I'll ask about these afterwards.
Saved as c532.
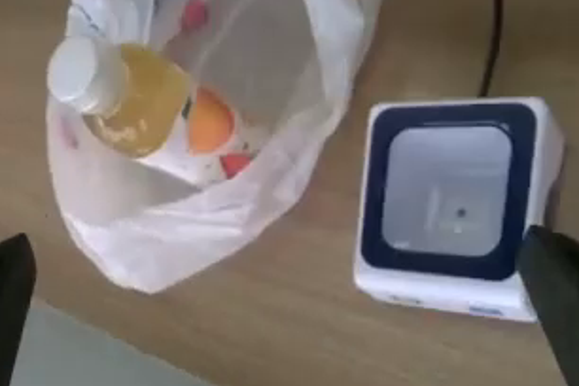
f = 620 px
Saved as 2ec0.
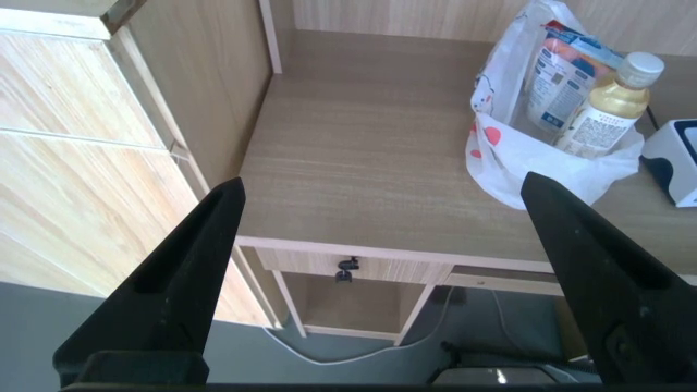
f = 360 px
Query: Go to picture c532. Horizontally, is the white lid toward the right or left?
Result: left
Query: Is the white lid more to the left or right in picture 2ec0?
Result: right
